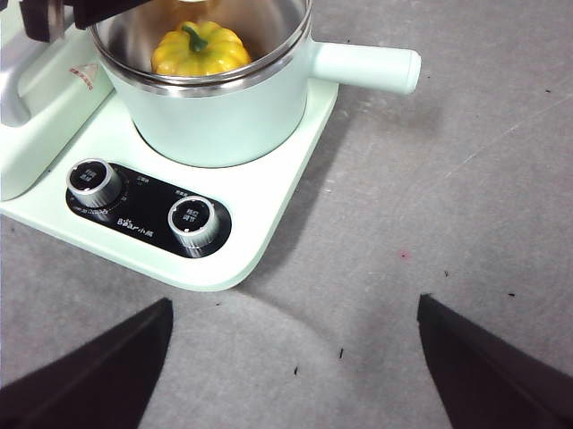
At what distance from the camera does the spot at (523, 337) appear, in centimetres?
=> 32.0
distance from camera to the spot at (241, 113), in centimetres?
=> 27.9
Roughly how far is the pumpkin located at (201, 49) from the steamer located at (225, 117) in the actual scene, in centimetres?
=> 7.9
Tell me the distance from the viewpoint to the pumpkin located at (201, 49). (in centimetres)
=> 31.8
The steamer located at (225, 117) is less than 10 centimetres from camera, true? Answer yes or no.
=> no
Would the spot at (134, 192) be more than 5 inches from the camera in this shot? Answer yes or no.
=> yes
